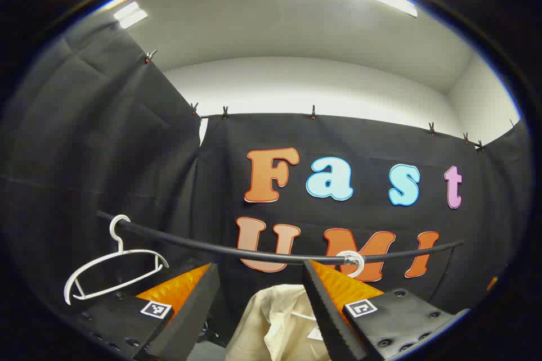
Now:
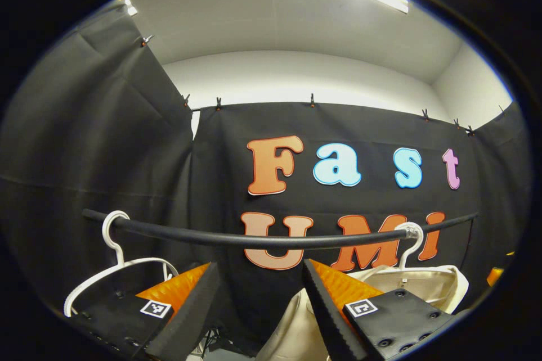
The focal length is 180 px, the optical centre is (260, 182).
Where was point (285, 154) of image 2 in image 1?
[281, 166]
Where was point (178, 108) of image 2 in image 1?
[186, 117]
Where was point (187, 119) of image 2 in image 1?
[195, 126]
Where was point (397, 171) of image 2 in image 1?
[392, 187]
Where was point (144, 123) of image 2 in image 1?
[152, 133]
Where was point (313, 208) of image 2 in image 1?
[303, 218]
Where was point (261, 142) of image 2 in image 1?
[260, 152]
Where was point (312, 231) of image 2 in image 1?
[298, 240]
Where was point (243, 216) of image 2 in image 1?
[238, 220]
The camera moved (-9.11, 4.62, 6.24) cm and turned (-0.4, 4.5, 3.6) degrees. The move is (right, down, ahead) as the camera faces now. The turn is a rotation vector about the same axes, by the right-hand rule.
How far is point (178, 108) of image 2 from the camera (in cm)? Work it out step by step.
In image 1: (186, 117)
Lens distortion: too large to triangulate
Depth by eye ≈ 82.7 cm
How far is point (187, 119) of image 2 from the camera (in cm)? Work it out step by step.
In image 1: (195, 126)
Lens distortion: too large to triangulate
Depth by eye ≈ 96.4 cm
